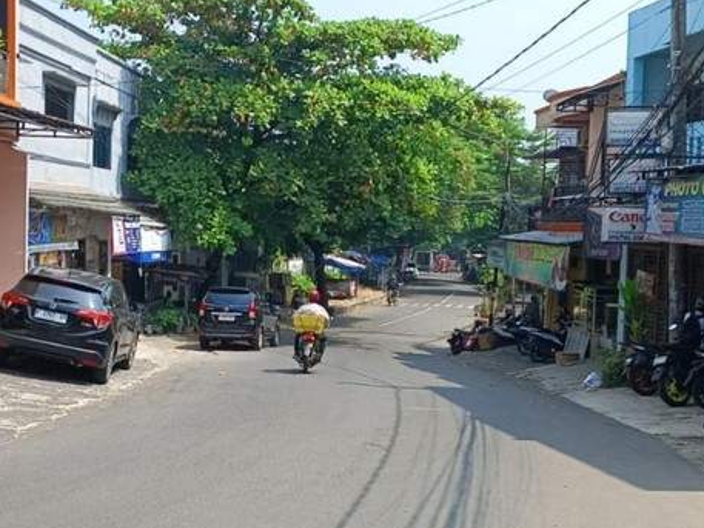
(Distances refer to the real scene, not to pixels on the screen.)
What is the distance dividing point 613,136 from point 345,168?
10157 mm

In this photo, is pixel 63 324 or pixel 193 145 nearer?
pixel 63 324

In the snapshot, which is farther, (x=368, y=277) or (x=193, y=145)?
(x=368, y=277)

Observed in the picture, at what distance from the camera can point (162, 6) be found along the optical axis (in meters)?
30.6

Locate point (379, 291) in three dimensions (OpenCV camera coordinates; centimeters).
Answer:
(197, 198, 7281)

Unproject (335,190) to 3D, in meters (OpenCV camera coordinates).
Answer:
(-0.53, -2.31, 31.69)

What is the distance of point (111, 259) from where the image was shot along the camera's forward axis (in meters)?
28.3

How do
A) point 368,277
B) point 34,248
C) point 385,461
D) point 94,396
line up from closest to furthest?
point 385,461 < point 94,396 < point 34,248 < point 368,277

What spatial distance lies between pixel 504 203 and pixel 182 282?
50.6ft

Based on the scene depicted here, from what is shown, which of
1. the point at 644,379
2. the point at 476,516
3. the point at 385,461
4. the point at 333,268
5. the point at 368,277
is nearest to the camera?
the point at 476,516

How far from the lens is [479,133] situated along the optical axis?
36033 millimetres

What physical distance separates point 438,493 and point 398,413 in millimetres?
5628

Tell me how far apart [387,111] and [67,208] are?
1019cm

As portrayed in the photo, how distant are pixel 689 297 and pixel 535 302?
1018 centimetres

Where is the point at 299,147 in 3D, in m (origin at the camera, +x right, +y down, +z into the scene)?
(-1.58, -3.52, 30.55)

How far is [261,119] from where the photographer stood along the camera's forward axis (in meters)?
28.7

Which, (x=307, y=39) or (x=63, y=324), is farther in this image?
(x=307, y=39)

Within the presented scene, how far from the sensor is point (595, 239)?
21.1 meters

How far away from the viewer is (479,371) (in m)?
24.8

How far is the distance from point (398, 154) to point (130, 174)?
8.19 meters

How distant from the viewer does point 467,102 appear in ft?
101

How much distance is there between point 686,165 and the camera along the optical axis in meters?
17.5

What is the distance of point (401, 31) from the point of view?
100.0ft
